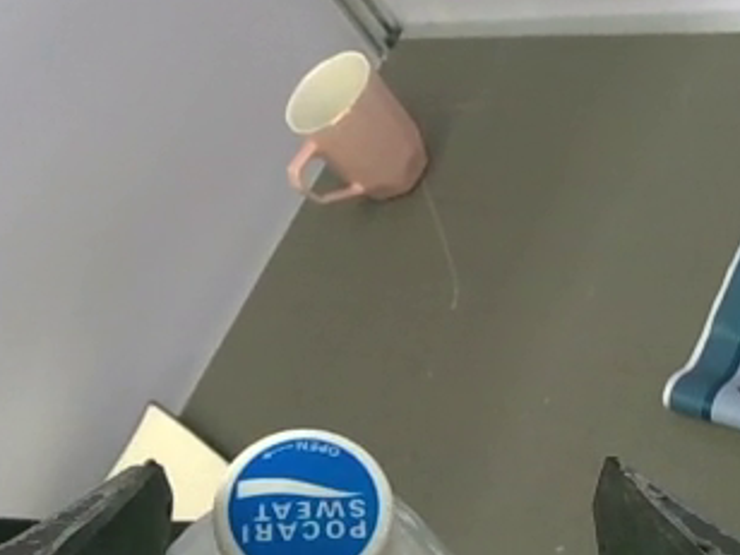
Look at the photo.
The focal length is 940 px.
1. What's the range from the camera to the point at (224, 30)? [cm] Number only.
90.2
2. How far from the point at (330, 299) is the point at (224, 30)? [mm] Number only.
280
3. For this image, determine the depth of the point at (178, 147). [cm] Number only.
88.5
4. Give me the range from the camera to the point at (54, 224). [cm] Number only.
80.9
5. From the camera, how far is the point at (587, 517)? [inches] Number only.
22.5
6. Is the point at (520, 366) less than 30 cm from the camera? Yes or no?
No.
